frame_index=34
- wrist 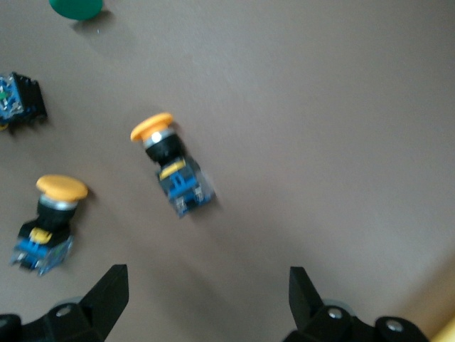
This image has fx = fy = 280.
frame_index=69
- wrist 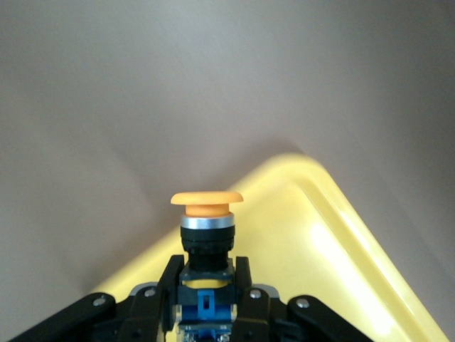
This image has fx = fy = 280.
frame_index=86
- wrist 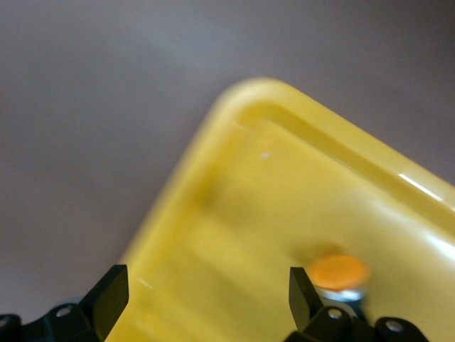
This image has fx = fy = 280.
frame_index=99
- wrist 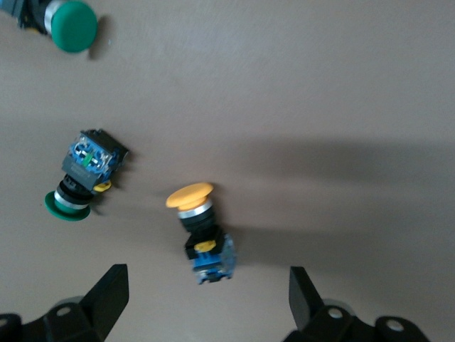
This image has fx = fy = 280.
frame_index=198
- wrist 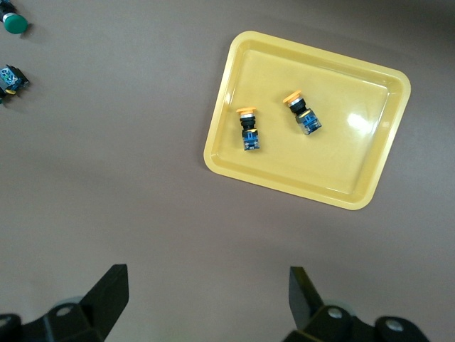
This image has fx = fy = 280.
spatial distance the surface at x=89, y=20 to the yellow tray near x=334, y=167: 55 centimetres.
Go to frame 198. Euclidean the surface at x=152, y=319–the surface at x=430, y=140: 69 centimetres.
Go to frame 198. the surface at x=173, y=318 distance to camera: 62 centimetres.
